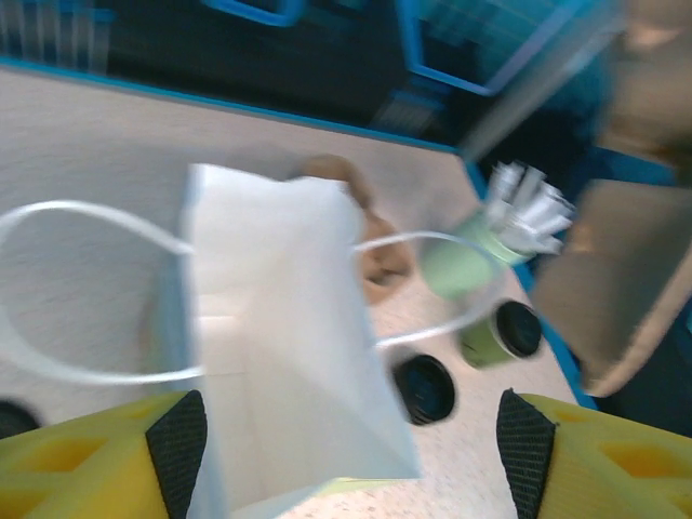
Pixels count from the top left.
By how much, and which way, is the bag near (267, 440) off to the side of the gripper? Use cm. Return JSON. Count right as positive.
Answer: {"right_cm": -9.0}
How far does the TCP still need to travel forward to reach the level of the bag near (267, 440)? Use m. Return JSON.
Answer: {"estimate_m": 0.244}
